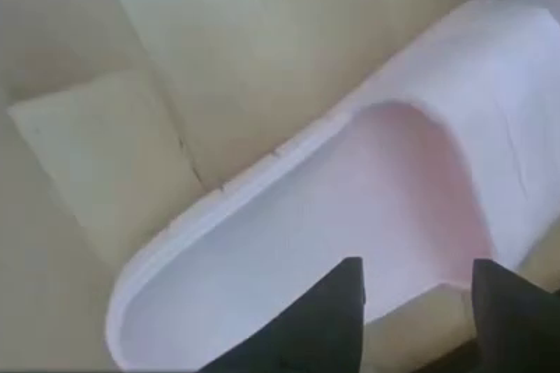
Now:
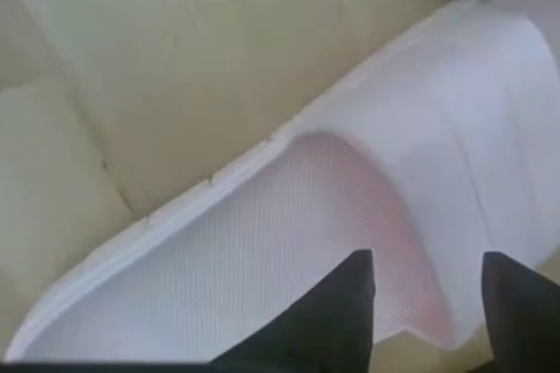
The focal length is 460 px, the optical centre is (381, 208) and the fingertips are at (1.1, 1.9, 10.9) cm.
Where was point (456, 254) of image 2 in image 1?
[499, 203]
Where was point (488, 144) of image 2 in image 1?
[521, 112]
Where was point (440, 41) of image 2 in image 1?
[476, 25]
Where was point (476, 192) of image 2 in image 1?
[514, 151]
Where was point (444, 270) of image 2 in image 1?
[491, 218]
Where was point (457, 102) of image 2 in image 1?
[496, 77]
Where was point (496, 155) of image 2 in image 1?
[527, 121]
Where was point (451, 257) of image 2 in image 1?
[496, 206]
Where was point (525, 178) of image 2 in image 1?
[549, 140]
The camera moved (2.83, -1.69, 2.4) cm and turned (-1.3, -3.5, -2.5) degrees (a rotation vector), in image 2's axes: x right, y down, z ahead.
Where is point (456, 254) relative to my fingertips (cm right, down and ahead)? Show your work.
Match in image 1: (499, 203)
Lens distortion: small
With the camera's turn undone = (499, 203) rotated by (1.3, 3.5, 2.5) degrees = (530, 198)
Parallax in x = 530 - 456 = 74 px
Pixels from centre = 530 - 381 = 149 px
Depth = (focal length * move right - pixels from centre * move ahead) / parallax = (460 * 2.83 - 149 * 2.4) / 74 = (1301.8 - 357.6) / 74 = 944.2 / 74 = 12.8 cm
Right of the camera = (x - centre x) * depth / focal length = (456 - 381) * 12.8 / 460 = 2.1 cm
Down from the camera = (y - centre y) * depth / focal length = (254 - 208) * 12.8 / 460 = 1.3 cm
Offset = (right, down, depth) - fingertips = (2.1, 1.3, 12.8) - (1.1, 1.9, 10.9) = (1.0, -0.6, 1.9) cm
If I closed now, would that point be between the fingertips? no
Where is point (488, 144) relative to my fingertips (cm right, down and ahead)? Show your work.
Match in image 1: (521, 112)
Lens distortion: small
With the camera's turn undone = (521, 112) rotated by (1.3, 3.5, 2.5) degrees = (558, 106)
Parallax in x = 558 - 488 = 70 px
Pixels from centre = 558 - 381 = 177 px
Depth = (focal length * move right - pixels from centre * move ahead) / parallax = (460 * 2.83 - 177 * 2.4) / 70 = (1301.8 - 424.8) / 70 = 877 / 70 = 12.5 cm
Right of the camera = (x - centre x) * depth / focal length = (488 - 381) * 12.5 / 460 = 2.9 cm
Down from the camera = (y - centre y) * depth / focal length = (144 - 208) * 12.5 / 460 = -1.7 cm
Offset = (right, down, depth) - fingertips = (2.9, -1.7, 12.5) - (1.1, 1.9, 10.9) = (1.8, -3.6, 1.6) cm
If I closed now, would that point be between the fingertips? no
